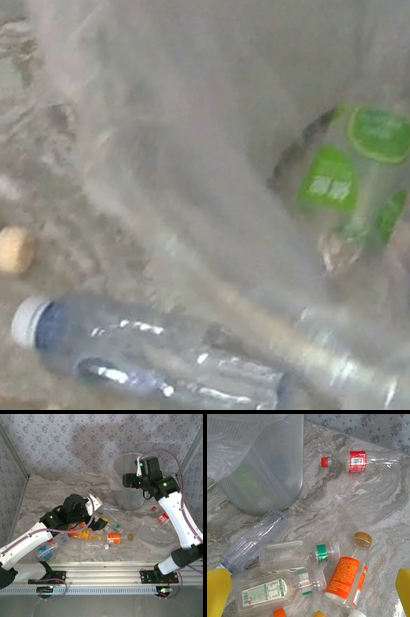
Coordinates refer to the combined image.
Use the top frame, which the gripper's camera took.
Between the green-labelled bottle located at (364, 160) and the point at (172, 135), which is further from where the shot was taken?
Answer:
The green-labelled bottle located at (364, 160)
Between the point at (51, 27) and the point at (272, 65), which is further from where the shot was taken?
Answer:
The point at (272, 65)
Between the point at (182, 68) and the point at (262, 397), which is further from where the shot was taken?
Answer:
The point at (262, 397)
Between the point at (296, 17) and the point at (162, 169), which is further from where the shot was taken?
Answer:
The point at (296, 17)
Estimate the true distance between the green-labelled bottle located at (364, 160) and the point at (172, 135).
Answer:
23.0 cm
The point at (262, 397) to the point at (296, 17), how far?
Answer:
21.6 cm
